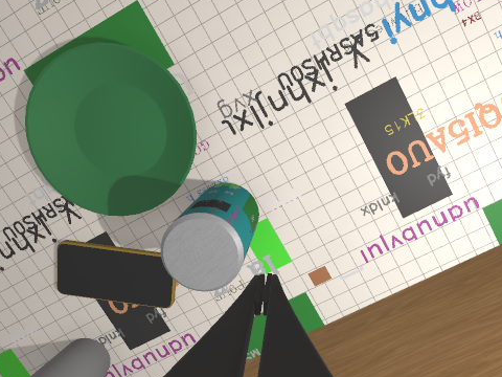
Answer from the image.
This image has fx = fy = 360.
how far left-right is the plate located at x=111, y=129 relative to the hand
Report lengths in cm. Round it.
I'd say 19 cm to the left.

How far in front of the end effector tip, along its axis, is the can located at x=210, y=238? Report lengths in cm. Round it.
Roughly 16 cm.

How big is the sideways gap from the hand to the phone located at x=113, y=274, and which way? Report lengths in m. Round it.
Estimate: 0.20 m to the left.

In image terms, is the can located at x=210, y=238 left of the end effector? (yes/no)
yes

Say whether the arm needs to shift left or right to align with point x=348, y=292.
Pretty sure it's right.

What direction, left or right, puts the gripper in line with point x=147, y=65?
Left, judging by the image.

